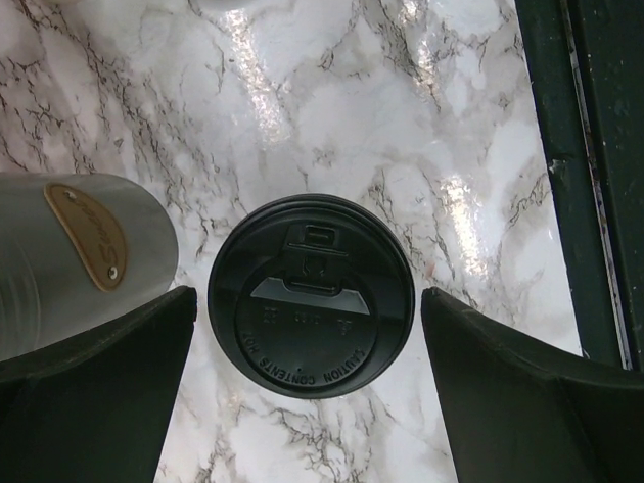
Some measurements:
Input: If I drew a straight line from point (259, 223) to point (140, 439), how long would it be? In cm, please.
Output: Approx. 8.6cm
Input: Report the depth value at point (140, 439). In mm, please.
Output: Approx. 105mm
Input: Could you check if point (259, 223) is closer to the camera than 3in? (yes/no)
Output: No
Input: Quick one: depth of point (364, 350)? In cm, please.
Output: Approx. 16.3cm
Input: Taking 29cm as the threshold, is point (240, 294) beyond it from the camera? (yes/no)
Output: No
